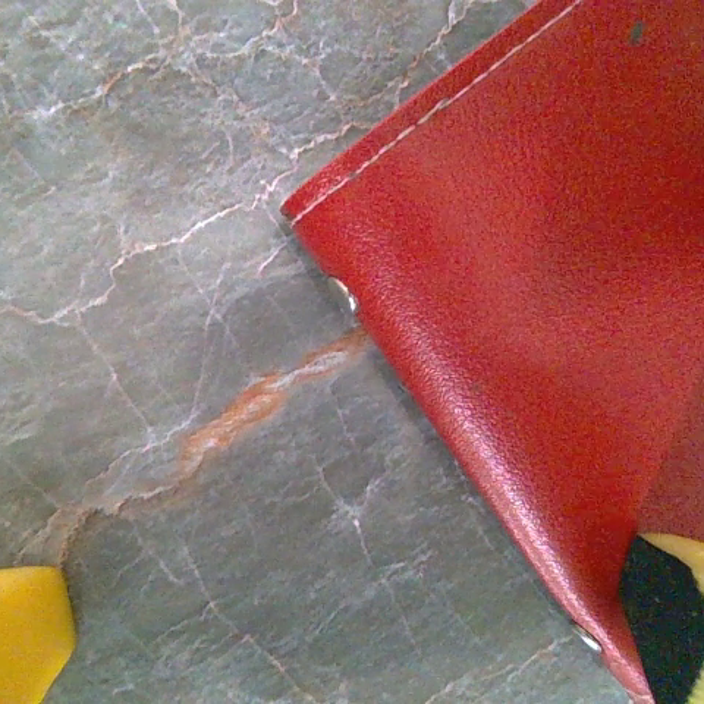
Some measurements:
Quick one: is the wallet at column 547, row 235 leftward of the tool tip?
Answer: no
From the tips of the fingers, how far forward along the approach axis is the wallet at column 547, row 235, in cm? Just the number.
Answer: 1.3
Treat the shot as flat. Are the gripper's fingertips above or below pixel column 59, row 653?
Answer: above
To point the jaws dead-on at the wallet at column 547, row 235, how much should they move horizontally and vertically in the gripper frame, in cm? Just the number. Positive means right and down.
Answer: 3.0, -5.1
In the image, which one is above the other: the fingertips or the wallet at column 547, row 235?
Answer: the wallet at column 547, row 235
